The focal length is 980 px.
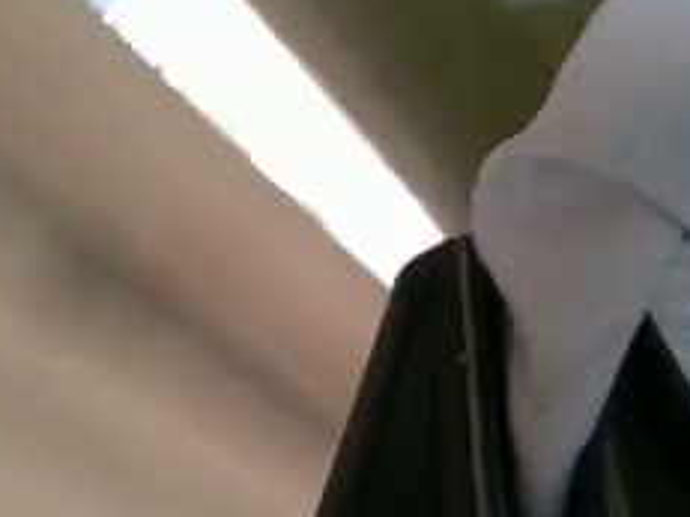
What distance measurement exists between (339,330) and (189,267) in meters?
0.19

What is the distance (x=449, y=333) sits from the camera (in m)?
0.11

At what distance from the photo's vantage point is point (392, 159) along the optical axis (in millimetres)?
920

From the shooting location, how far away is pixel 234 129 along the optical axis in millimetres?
839

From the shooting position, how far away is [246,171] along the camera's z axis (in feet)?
2.90

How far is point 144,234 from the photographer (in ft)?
2.85

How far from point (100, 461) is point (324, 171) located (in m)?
0.36

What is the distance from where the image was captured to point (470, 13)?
76.2cm

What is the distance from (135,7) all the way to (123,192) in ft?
0.55

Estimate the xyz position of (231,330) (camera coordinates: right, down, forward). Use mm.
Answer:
(-107, 69, 959)

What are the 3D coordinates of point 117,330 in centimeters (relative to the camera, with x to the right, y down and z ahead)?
(-20.2, 6.5, 90.6)

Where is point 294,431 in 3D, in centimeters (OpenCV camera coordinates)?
(-5.4, 18.8, 107.3)

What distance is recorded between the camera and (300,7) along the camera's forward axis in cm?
80.0

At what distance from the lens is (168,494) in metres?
1.03

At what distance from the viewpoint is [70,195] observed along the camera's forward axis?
0.81m

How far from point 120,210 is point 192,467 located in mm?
322
